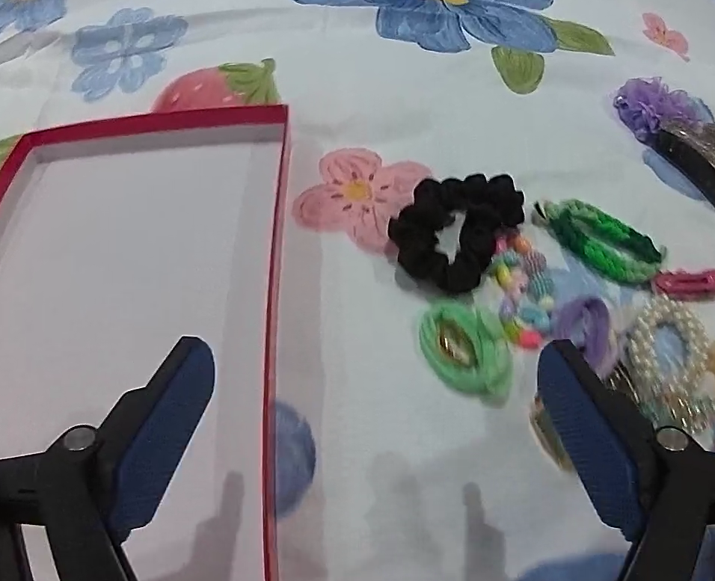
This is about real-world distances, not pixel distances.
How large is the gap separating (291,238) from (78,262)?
0.427 ft

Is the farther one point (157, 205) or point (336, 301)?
point (157, 205)

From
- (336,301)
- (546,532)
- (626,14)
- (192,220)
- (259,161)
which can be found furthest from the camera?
(626,14)

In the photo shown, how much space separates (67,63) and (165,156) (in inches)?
6.82

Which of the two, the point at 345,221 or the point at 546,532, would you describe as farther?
the point at 345,221

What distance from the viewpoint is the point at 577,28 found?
0.389 m

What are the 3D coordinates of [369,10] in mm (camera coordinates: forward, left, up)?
(356, -9, 247)

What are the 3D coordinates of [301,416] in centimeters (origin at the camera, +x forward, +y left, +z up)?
(19.7, 2.4, -5.6)

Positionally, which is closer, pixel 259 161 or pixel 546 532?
pixel 546 532

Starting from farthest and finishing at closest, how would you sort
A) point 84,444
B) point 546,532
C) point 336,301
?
point 336,301
point 546,532
point 84,444

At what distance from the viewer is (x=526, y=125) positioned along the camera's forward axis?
30.0cm

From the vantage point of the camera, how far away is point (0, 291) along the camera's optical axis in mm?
221

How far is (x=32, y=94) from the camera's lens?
30.0 cm

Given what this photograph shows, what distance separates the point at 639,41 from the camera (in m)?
0.399

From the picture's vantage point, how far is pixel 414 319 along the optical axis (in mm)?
226

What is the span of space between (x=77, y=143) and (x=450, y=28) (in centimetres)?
32.7

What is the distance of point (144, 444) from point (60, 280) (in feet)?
0.663

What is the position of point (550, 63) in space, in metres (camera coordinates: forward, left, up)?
(0.343, -0.170, 0.195)

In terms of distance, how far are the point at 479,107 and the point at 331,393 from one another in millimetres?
227

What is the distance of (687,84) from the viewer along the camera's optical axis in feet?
1.233

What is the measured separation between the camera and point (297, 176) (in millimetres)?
274

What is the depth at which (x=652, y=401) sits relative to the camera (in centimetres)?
19.0

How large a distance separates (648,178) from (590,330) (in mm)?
156
